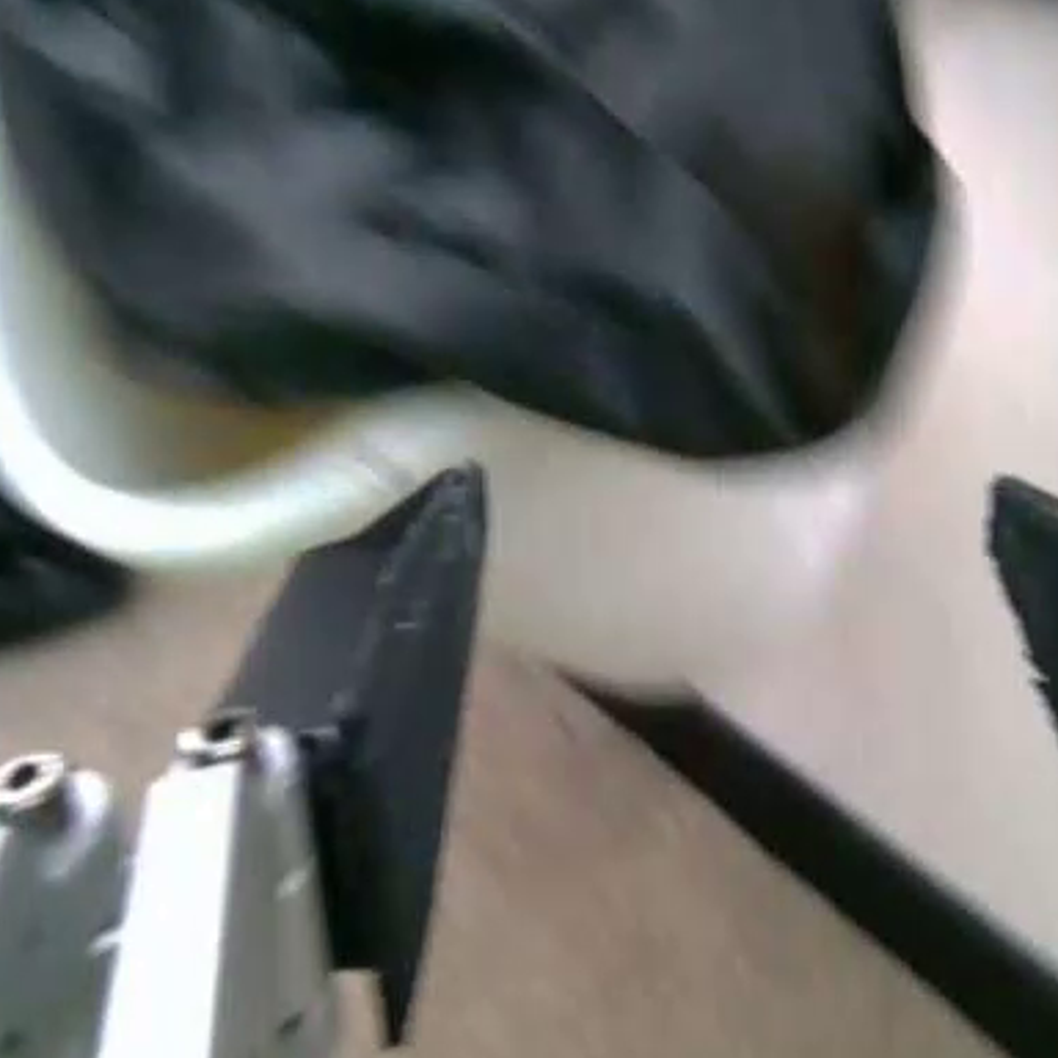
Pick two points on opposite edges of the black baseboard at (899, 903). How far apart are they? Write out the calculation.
True size ~ 5.1 cm
Edges: (873, 938), (924, 873)
Size in pixels = sqrt((924 - 873)**2 + (938 - 873)**2) = 83 px
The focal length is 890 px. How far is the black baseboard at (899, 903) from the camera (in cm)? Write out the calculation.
Distance from the camera = focal length * true size / size in pixels = 890 * 5.1 / 83 = 54.7 cm
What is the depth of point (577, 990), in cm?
52.2
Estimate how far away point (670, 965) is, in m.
0.55
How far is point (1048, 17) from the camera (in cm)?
39.4
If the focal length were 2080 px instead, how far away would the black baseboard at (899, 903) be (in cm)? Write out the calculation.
Distance from the camera = focal length * true size / size in pixels = 2080 * 5.1 / 83 = 127.8 cm
